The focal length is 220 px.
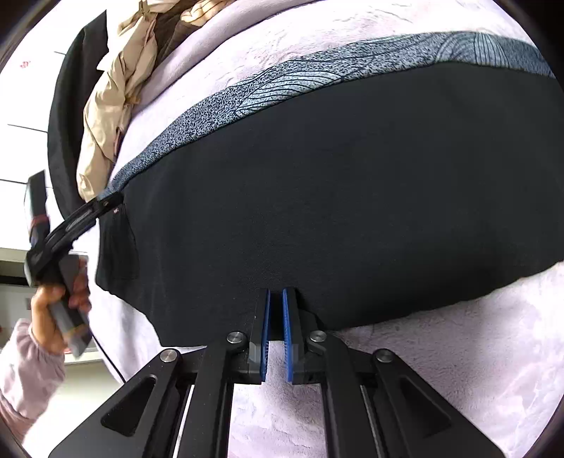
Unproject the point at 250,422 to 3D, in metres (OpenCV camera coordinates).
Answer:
(-0.021, 0.144, 0.123)

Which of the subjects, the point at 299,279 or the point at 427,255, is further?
the point at 299,279

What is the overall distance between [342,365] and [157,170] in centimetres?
24.1

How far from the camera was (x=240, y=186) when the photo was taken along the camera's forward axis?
0.139 metres

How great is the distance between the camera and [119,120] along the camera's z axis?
0.292 m

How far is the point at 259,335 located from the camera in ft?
0.267

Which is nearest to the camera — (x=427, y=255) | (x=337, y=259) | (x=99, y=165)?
(x=427, y=255)

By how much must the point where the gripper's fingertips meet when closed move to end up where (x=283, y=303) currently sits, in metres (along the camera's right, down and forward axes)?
(0.003, -0.005, -0.026)

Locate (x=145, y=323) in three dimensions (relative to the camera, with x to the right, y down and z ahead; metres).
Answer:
(-0.158, 0.101, 0.210)

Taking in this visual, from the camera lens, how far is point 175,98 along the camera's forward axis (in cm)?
23.7

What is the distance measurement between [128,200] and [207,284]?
0.199 meters

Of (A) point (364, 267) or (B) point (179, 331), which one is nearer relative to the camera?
(A) point (364, 267)

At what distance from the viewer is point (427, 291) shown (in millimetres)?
80

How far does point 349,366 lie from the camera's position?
6.0 cm

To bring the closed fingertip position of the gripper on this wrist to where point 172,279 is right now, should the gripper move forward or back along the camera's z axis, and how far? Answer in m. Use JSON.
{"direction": "forward", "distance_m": 0.039}

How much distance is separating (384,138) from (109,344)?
52.7 cm

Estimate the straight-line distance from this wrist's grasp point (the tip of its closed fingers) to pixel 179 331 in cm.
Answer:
9.9

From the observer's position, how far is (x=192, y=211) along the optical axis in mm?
163

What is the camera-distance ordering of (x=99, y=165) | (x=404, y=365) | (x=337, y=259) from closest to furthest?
(x=404, y=365)
(x=337, y=259)
(x=99, y=165)

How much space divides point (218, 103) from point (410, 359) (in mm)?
235

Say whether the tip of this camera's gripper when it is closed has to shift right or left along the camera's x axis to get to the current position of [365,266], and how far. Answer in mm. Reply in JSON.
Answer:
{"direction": "right", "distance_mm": 40}

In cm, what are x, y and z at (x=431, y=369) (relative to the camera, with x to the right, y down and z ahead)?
(8.0, 6.7, 7.4)

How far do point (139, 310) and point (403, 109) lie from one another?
0.988ft

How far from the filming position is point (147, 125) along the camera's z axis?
271mm

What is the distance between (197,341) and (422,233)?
0.167 m

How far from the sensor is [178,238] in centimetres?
16.8
